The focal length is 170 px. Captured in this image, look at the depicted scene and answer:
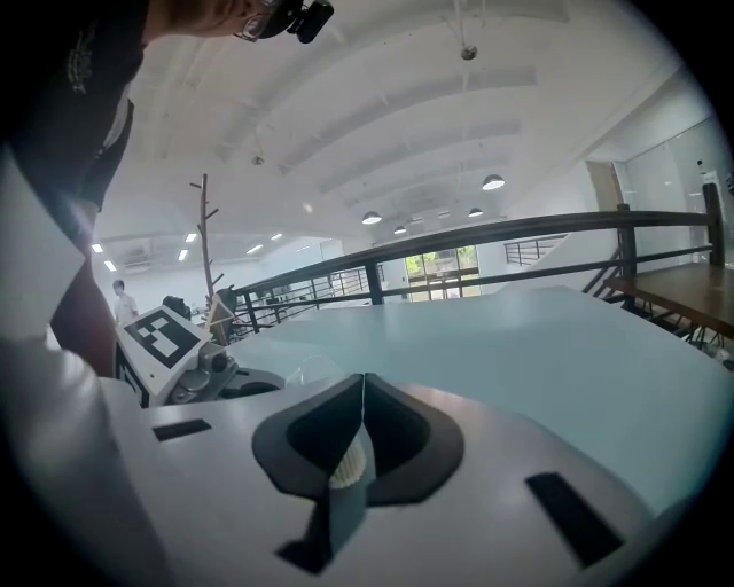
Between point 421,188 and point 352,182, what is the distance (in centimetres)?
197.4

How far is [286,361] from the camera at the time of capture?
404 mm

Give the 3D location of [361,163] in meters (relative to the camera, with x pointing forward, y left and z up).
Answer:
(3.596, 0.126, 3.053)

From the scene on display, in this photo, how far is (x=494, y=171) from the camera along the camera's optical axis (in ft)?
11.449

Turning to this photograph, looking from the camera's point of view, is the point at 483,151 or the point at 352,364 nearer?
the point at 352,364

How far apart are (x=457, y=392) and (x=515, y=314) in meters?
0.328

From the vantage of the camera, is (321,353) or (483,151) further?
(483,151)

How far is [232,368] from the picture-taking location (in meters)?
0.138

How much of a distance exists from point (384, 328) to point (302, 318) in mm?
521

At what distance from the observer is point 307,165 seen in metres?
3.364

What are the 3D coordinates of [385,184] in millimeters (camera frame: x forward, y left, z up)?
(4338, -519, 2962)

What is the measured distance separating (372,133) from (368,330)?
3.958 meters

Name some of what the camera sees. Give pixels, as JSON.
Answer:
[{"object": "lid", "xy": [301, 373]}]

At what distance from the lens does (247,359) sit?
44.5 cm

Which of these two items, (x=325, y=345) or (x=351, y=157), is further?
(x=351, y=157)

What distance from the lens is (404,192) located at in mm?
4616

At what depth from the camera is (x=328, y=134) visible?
264.3cm

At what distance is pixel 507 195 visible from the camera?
3.974 m
